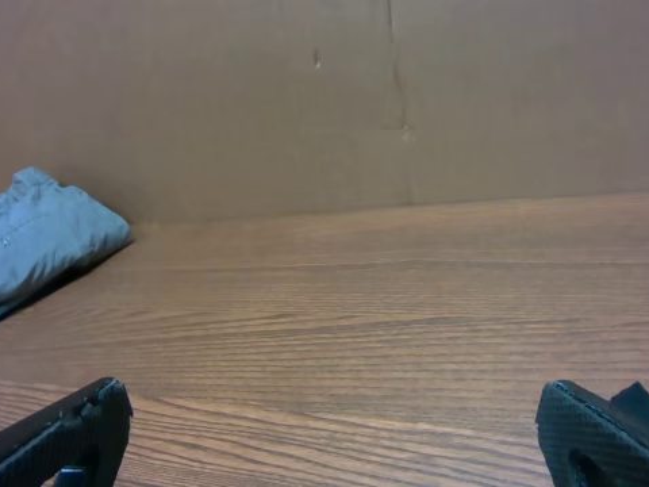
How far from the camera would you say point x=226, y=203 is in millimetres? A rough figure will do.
722 millimeters
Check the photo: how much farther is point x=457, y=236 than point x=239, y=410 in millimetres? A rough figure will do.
178 millimeters
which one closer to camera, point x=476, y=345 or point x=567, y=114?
point x=476, y=345
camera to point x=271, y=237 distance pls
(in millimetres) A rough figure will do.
634 millimeters
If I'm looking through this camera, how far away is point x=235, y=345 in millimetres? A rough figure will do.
425 millimeters
